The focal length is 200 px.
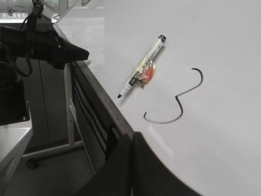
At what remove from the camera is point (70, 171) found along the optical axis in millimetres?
1228

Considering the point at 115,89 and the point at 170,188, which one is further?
the point at 115,89

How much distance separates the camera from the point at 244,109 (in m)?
0.236

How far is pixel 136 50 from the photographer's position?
424 millimetres

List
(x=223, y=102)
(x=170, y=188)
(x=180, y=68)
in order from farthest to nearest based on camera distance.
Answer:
(x=180, y=68) → (x=223, y=102) → (x=170, y=188)

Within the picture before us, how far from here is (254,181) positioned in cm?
19.7

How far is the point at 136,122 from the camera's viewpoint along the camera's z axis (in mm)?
324

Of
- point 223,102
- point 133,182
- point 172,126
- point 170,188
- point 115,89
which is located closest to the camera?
point 170,188

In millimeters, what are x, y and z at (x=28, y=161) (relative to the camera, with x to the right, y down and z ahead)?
(-640, 416, 1247)

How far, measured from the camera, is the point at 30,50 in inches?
15.67

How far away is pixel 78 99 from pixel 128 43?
0.284 m

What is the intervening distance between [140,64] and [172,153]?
162 mm

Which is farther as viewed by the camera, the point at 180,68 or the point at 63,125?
the point at 63,125

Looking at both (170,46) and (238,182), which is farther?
(170,46)

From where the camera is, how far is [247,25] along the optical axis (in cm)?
29.1

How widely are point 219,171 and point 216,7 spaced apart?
0.269 metres

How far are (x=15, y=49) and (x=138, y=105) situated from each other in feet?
0.861

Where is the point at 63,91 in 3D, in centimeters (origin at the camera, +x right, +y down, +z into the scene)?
(-38.0, -1.4, 111.3)

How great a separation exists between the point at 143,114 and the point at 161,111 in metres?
0.033

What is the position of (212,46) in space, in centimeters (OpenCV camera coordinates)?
(12.3, -7.2, 30.9)

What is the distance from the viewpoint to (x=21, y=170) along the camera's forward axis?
1229mm

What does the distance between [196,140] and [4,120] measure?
0.411 m

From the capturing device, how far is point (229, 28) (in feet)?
1.009
